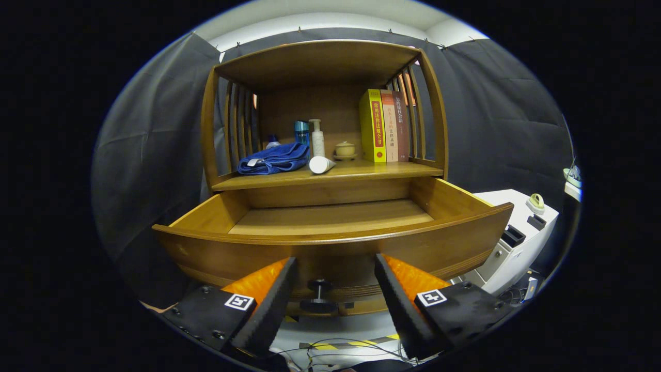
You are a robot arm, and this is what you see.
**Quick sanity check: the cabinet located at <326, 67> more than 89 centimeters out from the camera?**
nope

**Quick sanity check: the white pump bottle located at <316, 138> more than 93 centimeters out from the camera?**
nope

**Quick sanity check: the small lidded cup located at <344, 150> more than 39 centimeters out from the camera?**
yep

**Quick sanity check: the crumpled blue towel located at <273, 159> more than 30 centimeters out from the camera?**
yep

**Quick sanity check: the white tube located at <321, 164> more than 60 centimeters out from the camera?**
nope

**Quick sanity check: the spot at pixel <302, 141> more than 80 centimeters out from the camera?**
nope

